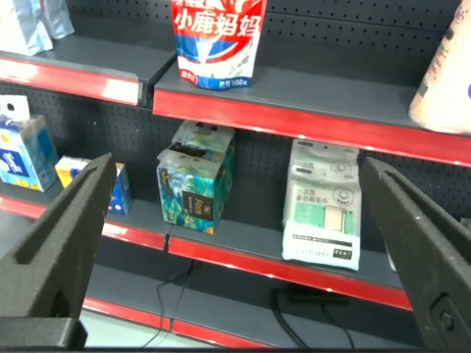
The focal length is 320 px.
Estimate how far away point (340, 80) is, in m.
0.569
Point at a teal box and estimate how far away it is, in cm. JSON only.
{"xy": [17, 142], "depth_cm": 74.9}
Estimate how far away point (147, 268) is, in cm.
108.3
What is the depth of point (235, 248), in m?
0.758
